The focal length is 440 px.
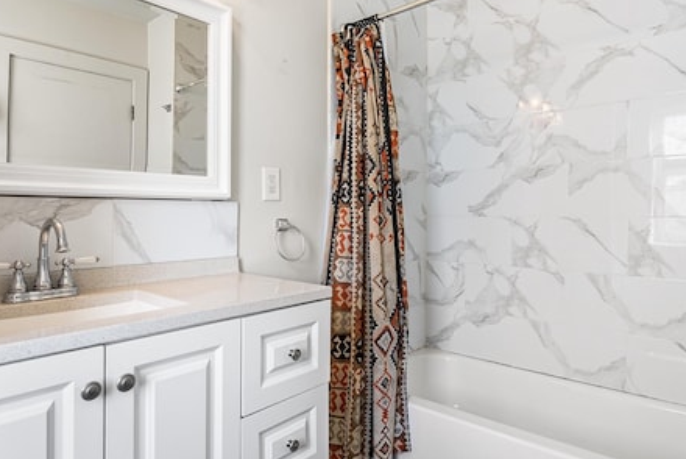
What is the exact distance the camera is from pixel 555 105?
2032mm

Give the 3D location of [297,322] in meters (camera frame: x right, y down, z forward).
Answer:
(-0.13, 0.25, 1.20)

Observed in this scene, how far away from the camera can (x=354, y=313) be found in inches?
70.5

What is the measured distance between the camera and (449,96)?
2.39m

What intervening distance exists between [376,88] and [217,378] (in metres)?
1.32

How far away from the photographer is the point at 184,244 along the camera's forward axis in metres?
1.47

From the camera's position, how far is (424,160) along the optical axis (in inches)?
97.4

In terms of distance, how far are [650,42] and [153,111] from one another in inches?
77.4

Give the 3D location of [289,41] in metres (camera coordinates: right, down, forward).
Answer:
(-0.22, -0.78, 1.78)

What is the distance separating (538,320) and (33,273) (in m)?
2.02

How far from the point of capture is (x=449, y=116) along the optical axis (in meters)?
2.40

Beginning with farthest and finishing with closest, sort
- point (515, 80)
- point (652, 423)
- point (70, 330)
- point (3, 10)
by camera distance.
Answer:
point (515, 80), point (652, 423), point (3, 10), point (70, 330)

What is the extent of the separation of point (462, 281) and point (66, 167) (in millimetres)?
1882

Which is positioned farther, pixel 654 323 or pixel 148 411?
pixel 654 323

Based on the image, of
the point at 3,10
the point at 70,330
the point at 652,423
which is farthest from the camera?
the point at 652,423

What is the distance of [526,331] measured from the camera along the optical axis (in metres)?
2.16

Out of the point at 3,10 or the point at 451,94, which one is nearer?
the point at 3,10

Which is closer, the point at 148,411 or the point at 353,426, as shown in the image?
the point at 148,411

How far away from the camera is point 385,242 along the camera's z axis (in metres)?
1.85

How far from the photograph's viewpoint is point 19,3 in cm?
113

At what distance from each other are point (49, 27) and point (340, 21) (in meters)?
1.20

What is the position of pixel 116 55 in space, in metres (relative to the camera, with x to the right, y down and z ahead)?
(-0.70, -0.54, 1.32)

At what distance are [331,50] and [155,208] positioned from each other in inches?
42.2
